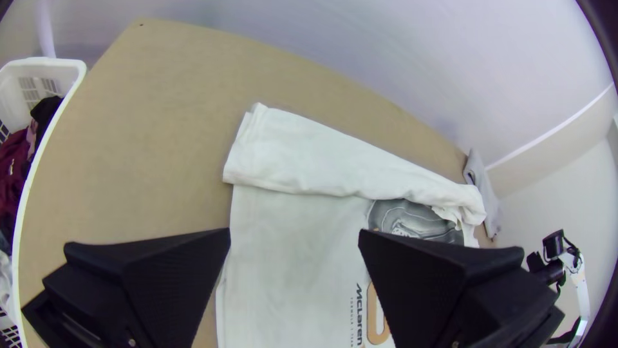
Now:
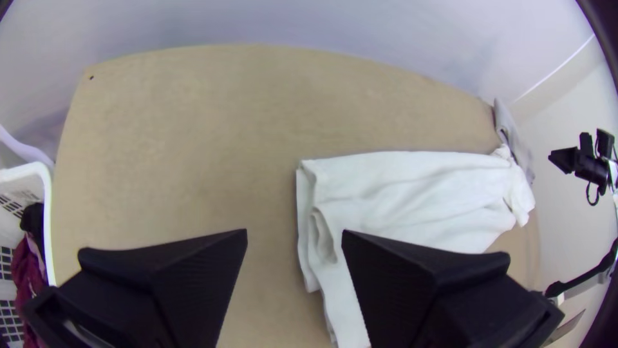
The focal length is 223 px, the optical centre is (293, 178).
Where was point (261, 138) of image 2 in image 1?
[234, 91]
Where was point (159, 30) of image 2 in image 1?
[198, 13]
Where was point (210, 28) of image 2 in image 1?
[233, 24]
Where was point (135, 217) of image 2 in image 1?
[135, 105]
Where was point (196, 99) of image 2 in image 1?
[204, 58]
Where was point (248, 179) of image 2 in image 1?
[216, 108]
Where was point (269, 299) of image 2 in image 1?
[194, 184]
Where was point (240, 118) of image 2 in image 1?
[227, 77]
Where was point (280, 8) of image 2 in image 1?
[286, 23]
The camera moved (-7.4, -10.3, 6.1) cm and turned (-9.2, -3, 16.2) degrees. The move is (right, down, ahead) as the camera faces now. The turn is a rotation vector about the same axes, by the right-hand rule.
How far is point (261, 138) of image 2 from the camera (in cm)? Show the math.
Same point in image 1: (234, 91)
Lens distortion: too large to triangulate
Depth by eye: about 21.3 cm
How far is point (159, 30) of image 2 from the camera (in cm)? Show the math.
Same point in image 1: (198, 13)
Lens distortion: too large to triangulate
Depth by eye: about 24.1 cm
